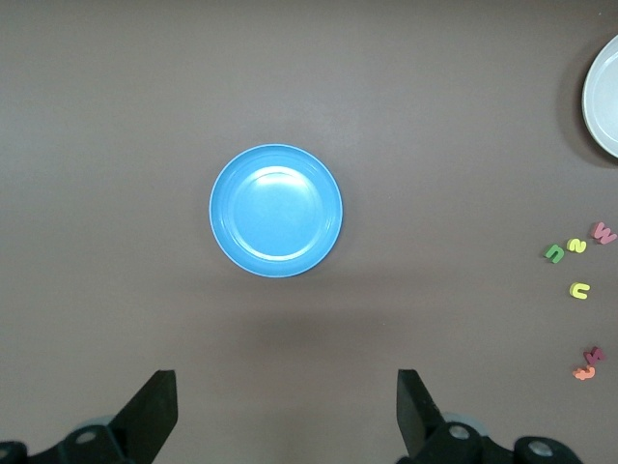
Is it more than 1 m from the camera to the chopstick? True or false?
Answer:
chopstick not found
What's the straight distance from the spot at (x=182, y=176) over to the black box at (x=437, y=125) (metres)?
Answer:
not in the image
How much distance separates the camera from the spot at (x=137, y=289) (metres)?
Answer:
0.594
how far apart the spot at (x=80, y=90) and the spot at (x=350, y=199)
Report lengths in metres.
Answer:
0.439
Is a blue plate in the frame? True or false?
Answer:
true
